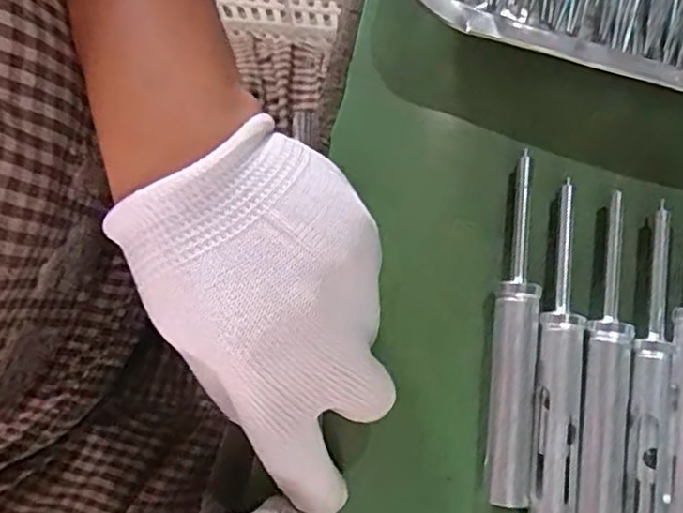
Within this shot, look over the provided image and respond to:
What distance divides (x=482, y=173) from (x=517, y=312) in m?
0.066

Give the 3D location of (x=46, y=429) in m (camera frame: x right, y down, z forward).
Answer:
(-0.170, 0.100, 0.377)

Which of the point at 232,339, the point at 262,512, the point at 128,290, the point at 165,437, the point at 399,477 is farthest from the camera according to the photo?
the point at 165,437

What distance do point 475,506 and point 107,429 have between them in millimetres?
255

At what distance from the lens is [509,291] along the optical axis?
26.2 centimetres

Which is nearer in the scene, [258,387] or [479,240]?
[258,387]

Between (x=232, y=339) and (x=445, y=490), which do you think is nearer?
(x=232, y=339)

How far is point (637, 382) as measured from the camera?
10.19 inches

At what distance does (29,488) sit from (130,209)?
0.887ft

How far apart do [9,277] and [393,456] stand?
0.537 feet

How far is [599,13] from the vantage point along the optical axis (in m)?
0.294

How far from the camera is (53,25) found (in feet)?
0.771

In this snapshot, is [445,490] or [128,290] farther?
[128,290]

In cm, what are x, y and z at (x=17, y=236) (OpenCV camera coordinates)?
(-11.2, -0.7, 22.6)

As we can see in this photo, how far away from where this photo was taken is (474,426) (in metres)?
0.263

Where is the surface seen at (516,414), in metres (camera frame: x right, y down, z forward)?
(0.071, 0.063, 0.257)

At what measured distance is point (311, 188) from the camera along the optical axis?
21.6 cm

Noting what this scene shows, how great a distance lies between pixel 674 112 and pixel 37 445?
392 mm

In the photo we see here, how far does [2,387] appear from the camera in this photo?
26.3cm

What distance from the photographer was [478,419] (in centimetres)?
26.4

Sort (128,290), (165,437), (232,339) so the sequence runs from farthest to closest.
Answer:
(165,437) > (128,290) > (232,339)

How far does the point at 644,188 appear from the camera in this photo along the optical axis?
0.949 feet

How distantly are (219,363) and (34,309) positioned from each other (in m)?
0.100
